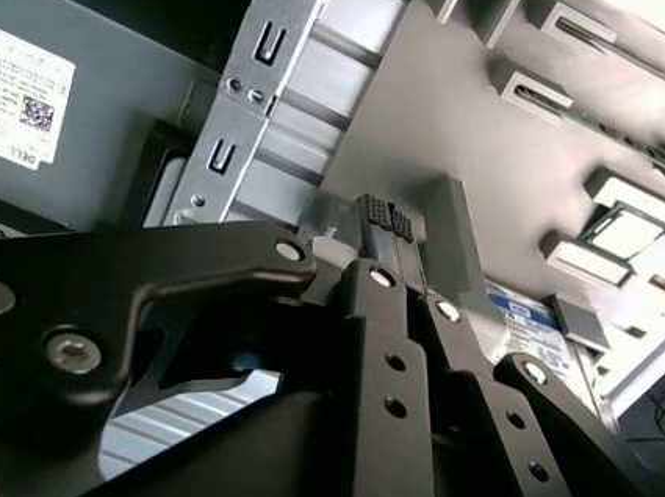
At what distance from the camera does the spot at <629, 146> appear? I need it in millimetres.
Answer:
338 mm
Tell me the distance between the camera and the spot at <326, 152>. I need it in millimetres.
Answer:
373 mm
how far apart the spot at <287, 39> and the spot at <399, 397>
I need it in millimetres.
Answer:
117 mm
